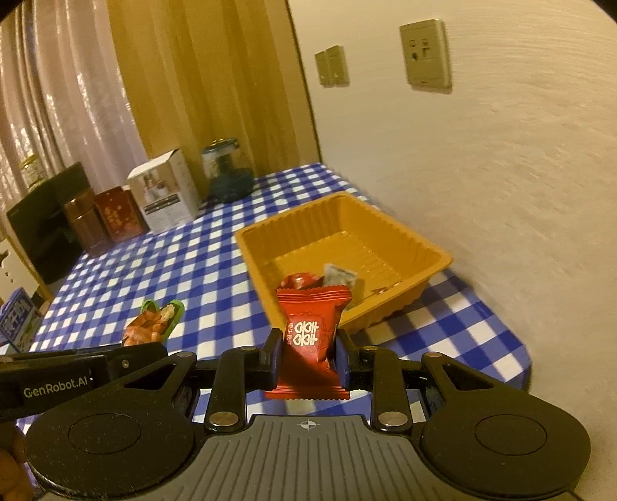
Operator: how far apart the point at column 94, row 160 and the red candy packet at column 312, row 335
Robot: 1859 mm
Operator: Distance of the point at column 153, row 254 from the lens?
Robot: 630 mm
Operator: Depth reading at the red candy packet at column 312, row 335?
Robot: 130 mm
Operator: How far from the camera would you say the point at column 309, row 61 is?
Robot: 629 mm
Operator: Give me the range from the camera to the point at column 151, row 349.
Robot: 162 mm
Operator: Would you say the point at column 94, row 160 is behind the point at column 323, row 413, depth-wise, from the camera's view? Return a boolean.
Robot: true
